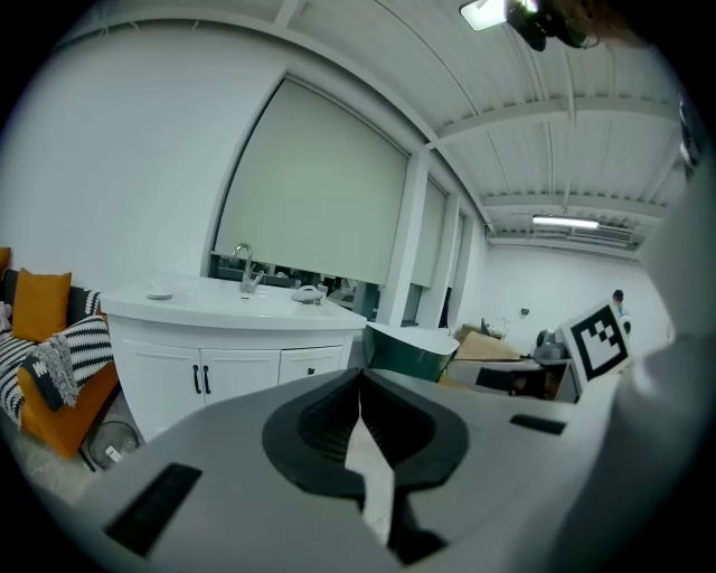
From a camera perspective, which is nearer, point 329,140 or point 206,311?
point 206,311

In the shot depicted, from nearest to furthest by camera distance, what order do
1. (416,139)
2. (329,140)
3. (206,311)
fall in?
1. (206,311)
2. (329,140)
3. (416,139)

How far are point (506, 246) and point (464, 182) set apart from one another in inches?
94.43

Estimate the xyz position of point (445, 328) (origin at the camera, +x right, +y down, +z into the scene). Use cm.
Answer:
(155.2, 73.8, 274.2)

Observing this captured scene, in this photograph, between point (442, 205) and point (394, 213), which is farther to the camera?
point (442, 205)

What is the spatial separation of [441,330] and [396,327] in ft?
4.342

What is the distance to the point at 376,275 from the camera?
1.748 m

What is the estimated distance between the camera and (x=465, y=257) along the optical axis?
2.827 m

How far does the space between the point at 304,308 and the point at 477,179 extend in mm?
3235

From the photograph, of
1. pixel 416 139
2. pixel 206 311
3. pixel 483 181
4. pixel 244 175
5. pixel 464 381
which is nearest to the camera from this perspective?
pixel 464 381

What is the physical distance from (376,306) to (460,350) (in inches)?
45.25

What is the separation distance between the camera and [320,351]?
717mm

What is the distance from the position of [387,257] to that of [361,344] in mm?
938

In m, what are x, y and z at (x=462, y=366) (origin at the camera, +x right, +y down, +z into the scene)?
(0.110, 0.084, 0.151)

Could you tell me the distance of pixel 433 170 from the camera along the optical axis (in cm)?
197.4

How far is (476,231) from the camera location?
2.909 m

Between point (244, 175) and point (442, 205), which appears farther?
point (442, 205)

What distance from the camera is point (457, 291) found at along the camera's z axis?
2869 millimetres

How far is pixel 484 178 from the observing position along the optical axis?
2.090m

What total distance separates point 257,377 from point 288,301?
464 millimetres

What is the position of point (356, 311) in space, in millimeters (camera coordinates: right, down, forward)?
(-20, 328, 2196)

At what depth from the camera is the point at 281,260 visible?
117.5 centimetres

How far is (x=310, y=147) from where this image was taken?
111.9 cm
